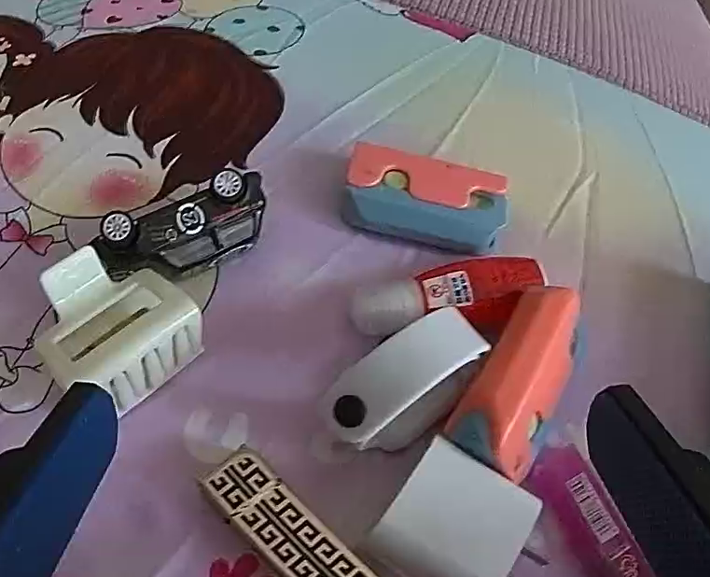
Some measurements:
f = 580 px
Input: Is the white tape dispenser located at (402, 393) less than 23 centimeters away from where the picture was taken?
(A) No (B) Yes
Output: (B)
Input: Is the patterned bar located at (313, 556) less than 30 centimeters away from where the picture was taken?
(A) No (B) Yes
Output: (B)
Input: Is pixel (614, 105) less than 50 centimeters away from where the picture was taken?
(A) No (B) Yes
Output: (B)
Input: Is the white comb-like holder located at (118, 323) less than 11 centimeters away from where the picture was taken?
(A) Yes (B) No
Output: (B)
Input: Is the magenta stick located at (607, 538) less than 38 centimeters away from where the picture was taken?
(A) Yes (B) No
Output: (A)
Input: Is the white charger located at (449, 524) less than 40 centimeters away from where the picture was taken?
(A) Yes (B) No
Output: (A)
